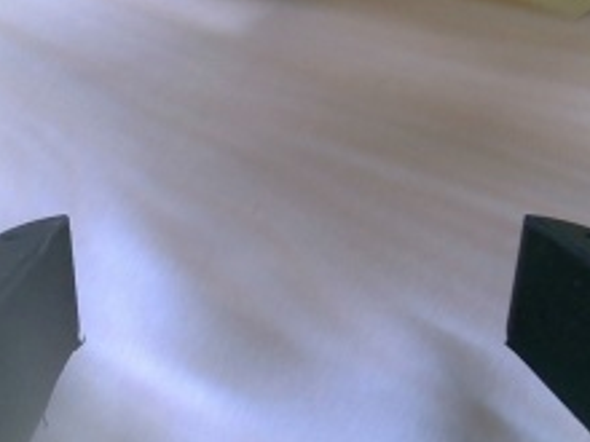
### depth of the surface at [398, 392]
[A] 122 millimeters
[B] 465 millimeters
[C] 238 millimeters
A

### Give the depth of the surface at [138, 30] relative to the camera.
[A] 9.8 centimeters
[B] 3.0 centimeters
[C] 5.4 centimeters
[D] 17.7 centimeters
D

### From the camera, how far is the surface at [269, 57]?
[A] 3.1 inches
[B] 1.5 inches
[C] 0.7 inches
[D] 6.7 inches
D

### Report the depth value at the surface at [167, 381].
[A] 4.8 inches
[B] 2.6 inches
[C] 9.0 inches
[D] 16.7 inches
A

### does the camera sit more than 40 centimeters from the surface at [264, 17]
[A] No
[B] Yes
A

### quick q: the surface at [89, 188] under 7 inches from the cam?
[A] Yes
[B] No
A

